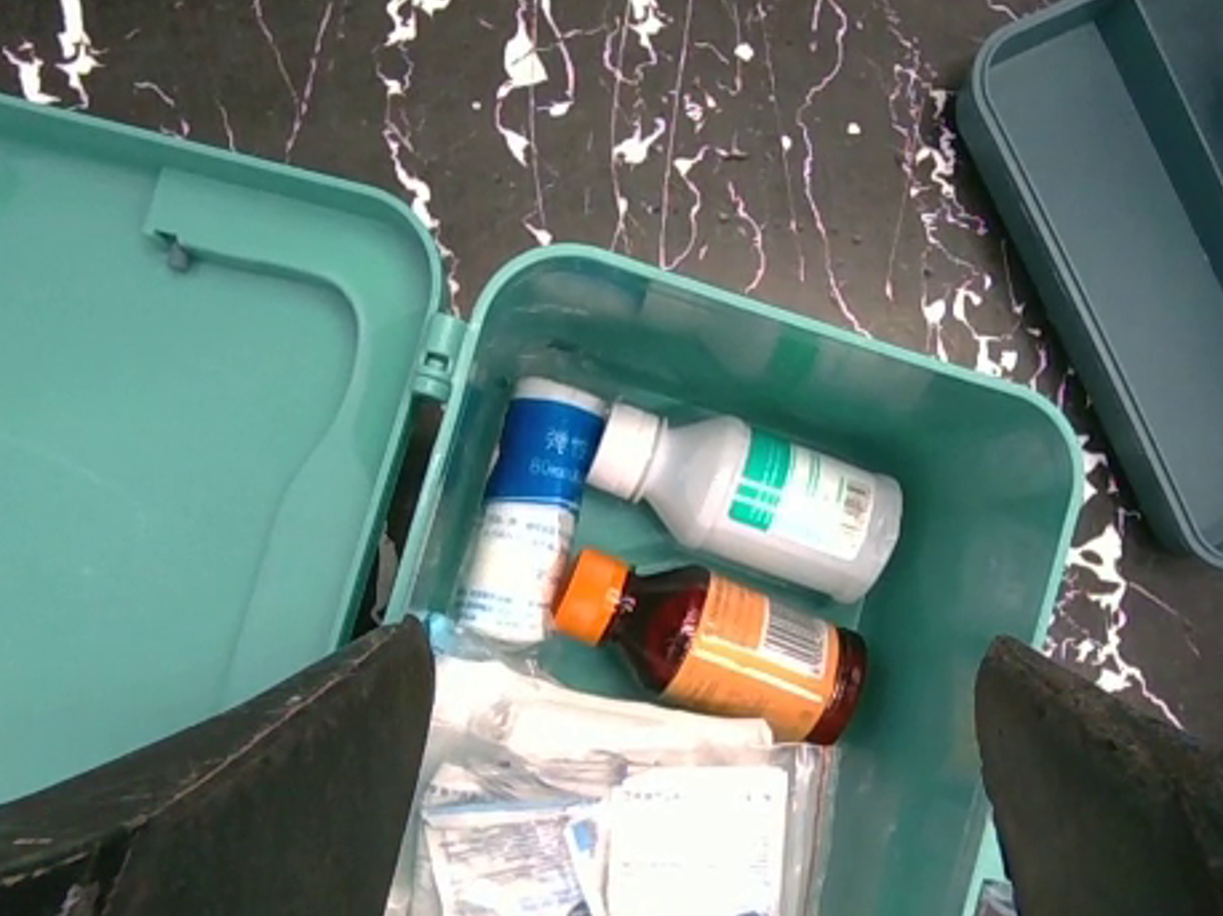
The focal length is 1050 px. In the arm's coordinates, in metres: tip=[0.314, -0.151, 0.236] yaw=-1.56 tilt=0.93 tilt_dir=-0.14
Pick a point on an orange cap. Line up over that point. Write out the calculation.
Orange cap: pixel (591, 596)
Where the gripper would land: (587, 606)
Offset right in the picture ≈ 0.001 m
Offset up in the picture ≈ 0.003 m
Picture right, in the arm's axes = (cos(yaw), sin(yaw)) = (cos(-1.56), sin(-1.56)) = (0.011, -1.000)
Picture up, in the arm's axes = (-sin(yaw), cos(yaw)) = (1.000, 0.011)
Move = offset right × picture right + offset up × picture up = 0.001 × (0.011, -1.000) + 0.003 × (1.000, 0.011) = (0.003, -0.001) m
New position = tip + move = (0.314, -0.151) + (0.003, -0.001) = (0.317, -0.152) m
Distance to move = √(0.003² + (-0.001)²) = 0.003 m
Lined up already (within 0.02 m)? 0.003 < 0.02, so yes
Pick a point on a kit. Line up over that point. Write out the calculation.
Kit: pixel (1013, 540)
Where the gripper would land: (587, 606)
Offset right in the picture ≈ 0.109 m
Offset up in the picture ≈ 0.020 m
Picture right, in the arm's axes = (cos(yaw), sin(yaw)) = (cos(-1.56), sin(-1.56)) = (0.011, -1.000)
Picture up, in the arm's axes = (-sin(yaw), cos(yaw)) = (1.000, 0.011)
Move = offset right × picture right + offset up × picture up = 0.109 × (0.011, -1.000) + 0.020 × (1.000, 0.011) = (0.021, -0.109) m
New position = tip + move = (0.314, -0.151) + (0.021, -0.109) = (0.335, -0.260) m
Distance to move = √(0.021² + (-0.109)²) = 0.111 m
Lined up already (within 0.02 m)? 0.111 ≥ 0.02, so no
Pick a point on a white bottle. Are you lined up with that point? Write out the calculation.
White bottle: pixel (757, 492)
Where the gripper would land: (587, 606)
Offset right in the picture ≈ 0.051 m
Offset up in the picture ≈ 0.035 m
Picture right, in the arm's axes = (cos(yaw), sin(yaw)) = (cos(-1.56), sin(-1.56)) = (0.011, -1.000)
Picture up, in the arm's axes = (-sin(yaw), cos(yaw)) = (1.000, 0.011)
Move = offset right × picture right + offset up × picture up = 0.051 × (0.011, -1.000) + 0.035 × (1.000, 0.011) = (0.036, -0.051) m
New position = tip + move = (0.314, -0.151) + (0.036, -0.051) = (0.350, -0.202) m
Distance to move = √(0.036² + (-0.051)²) = 0.062 m
Lined up (within 0.02 m)? 0.062 ≥ 0.02, so no
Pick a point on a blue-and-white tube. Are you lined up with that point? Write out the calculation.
Blue-and-white tube: pixel (522, 508)
Where the gripper would land: (587, 606)
Offset right in the picture ≈ -0.021 m
Offset up in the picture ≈ 0.030 m
Picture right, in the arm's axes = (cos(yaw), sin(yaw)) = (cos(-1.56), sin(-1.56)) = (0.011, -1.000)
Picture up, in the arm's axes = (-sin(yaw), cos(yaw)) = (1.000, 0.011)
Move = offset right × picture right + offset up × picture up = -0.021 × (0.011, -1.000) + 0.030 × (1.000, 0.011) = (0.030, 0.021) m
New position = tip + move = (0.314, -0.151) + (0.030, 0.021) = (0.344, -0.130) m
Distance to move = √(0.030² + 0.021²) = 0.037 m
Lined up (within 0.02 m)? 0.037 ≥ 0.02, so no
